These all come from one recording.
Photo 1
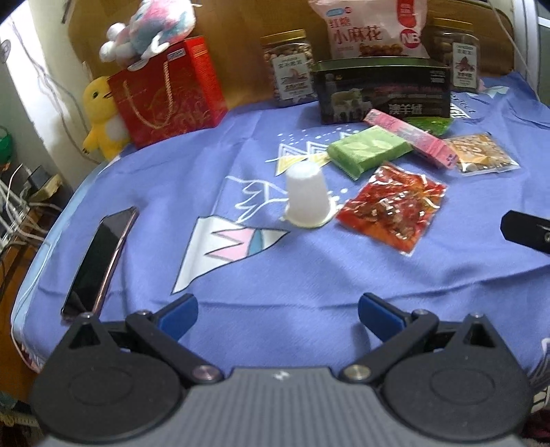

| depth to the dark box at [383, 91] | 0.286 metres |
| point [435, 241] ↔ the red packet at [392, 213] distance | 0.041 metres |
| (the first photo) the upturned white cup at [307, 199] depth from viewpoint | 0.202 metres |
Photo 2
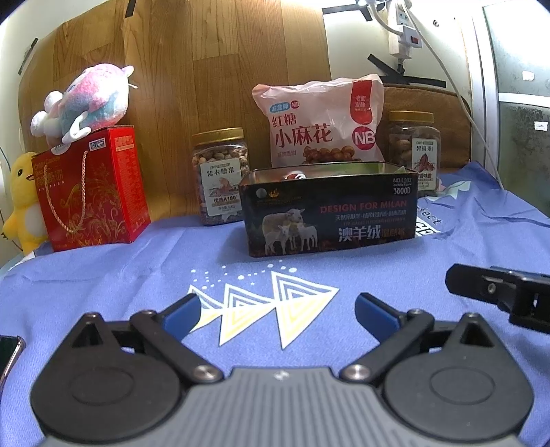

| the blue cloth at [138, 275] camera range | 0.257 metres |
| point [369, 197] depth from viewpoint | 0.258 metres |
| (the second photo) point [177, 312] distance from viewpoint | 0.109 metres |
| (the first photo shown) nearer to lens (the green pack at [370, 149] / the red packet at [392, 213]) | the red packet |
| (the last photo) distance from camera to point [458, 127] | 0.474 metres |
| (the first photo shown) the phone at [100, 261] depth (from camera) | 0.242 metres |
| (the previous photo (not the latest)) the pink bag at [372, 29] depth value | 0.335 metres |
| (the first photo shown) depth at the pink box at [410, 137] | 0.234 metres |
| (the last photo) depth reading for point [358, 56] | 0.411 metres |
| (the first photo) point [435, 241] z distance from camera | 0.169 metres |
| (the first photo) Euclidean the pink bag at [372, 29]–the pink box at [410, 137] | 0.297 metres |
